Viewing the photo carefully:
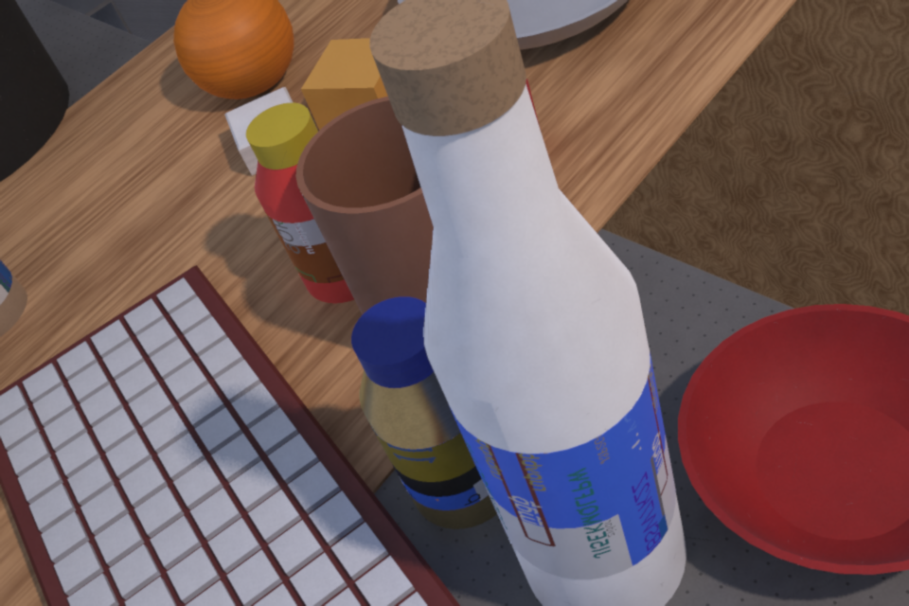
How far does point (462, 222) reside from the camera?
0.750ft

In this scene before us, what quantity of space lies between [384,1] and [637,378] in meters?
0.47

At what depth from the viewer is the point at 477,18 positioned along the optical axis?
20.5 centimetres

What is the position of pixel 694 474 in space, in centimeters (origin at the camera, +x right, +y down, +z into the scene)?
(8.4, 6.0, 34.9)

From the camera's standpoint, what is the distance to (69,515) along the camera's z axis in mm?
426

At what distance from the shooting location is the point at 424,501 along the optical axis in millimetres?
384

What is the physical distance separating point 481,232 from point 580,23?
0.35m

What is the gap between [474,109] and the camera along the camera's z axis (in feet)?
0.67

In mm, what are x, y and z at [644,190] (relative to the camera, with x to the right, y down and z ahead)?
(204, -121, 1077)

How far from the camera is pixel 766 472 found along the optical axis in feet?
1.22

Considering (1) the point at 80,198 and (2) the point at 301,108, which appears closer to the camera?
(2) the point at 301,108

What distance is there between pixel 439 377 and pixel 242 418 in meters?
0.19

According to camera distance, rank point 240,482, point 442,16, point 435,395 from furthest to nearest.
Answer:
point 240,482, point 435,395, point 442,16

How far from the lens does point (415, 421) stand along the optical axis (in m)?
0.34

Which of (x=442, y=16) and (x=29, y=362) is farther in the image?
(x=29, y=362)

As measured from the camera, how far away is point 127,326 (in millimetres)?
502

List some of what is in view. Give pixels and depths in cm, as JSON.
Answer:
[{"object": "bottle", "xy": [531, 319], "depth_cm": 24.2}]

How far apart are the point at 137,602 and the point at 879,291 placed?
76.3cm
